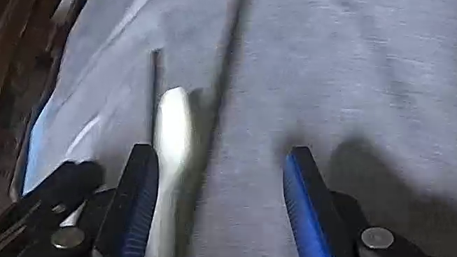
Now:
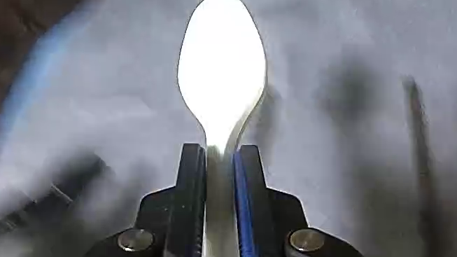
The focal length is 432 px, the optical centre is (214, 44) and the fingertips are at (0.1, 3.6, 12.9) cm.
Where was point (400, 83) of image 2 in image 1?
out of view
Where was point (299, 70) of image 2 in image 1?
[171, 24]
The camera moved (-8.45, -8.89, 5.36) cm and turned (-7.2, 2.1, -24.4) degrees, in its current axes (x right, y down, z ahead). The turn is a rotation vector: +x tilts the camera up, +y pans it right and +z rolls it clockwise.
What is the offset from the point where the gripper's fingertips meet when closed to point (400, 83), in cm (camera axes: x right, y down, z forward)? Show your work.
Match in image 1: out of view, so can't triangulate
Depth ≈ 22.5 cm
Right of the camera ≈ 10.4 cm
Down from the camera ≈ 2.2 cm
Offset = (right, down, depth) - fingertips = (10.4, 2.2, 22.5) - (0.1, 3.6, 12.9) = (10.3, -1.4, 9.6) cm
Is that point where the fingertips would close? no
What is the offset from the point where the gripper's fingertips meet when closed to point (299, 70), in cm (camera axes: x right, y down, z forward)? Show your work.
Match in image 1: (171, 24)
Lens distortion: small
Without the rotation = (171, 24) rotated by (7.2, -2.1, 24.4) degrees = (178, -49)
Shift in x = 178 - 299 = -121 px
Pixels from centre = 178 - 214 = -36 px
Depth = (focal length · move right - pixels from centre · move ahead) / shift = (432 · (-8.45) - (-36) · 5.36) / (-121) = (-3650.4 - (-192.96)) / (-121) = -3457.44 / (-121) = 28.6 cm
Right of the camera ≈ 5.8 cm
Down from the camera ≈ 1.8 cm
Offset = (right, down, depth) - fingertips = (5.8, 1.8, 28.6) - (0.1, 3.6, 12.9) = (5.7, -1.8, 15.7) cm
Is that point where the fingertips would close? no
